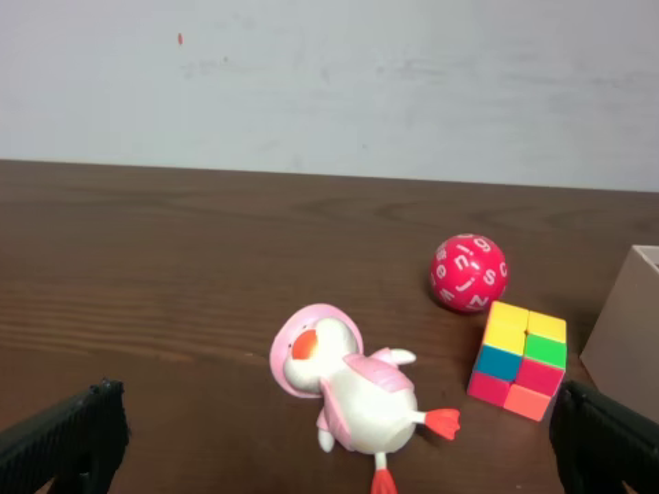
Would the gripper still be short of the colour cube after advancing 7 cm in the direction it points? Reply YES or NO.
YES
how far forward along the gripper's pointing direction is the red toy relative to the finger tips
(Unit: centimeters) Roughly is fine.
Around 23 cm
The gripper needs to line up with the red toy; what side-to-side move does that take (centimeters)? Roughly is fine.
Right 10 cm
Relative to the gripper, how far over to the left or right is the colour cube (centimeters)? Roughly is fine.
Right 12 cm
